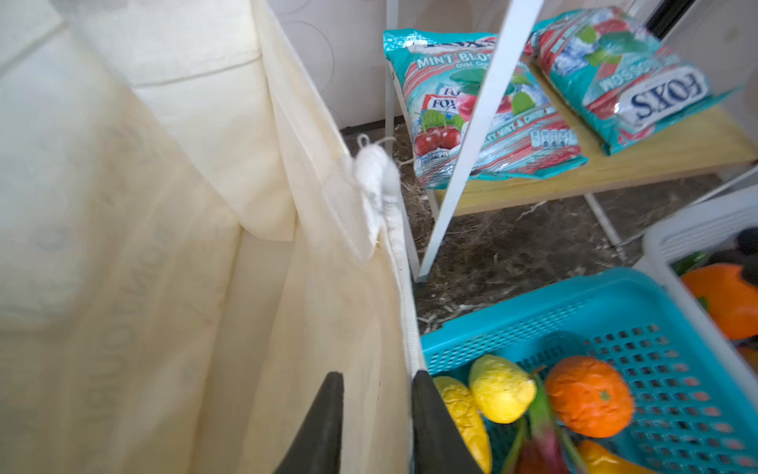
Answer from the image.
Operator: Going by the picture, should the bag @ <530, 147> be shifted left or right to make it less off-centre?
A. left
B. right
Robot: A.
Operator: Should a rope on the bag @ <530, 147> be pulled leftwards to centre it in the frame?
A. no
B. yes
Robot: B.
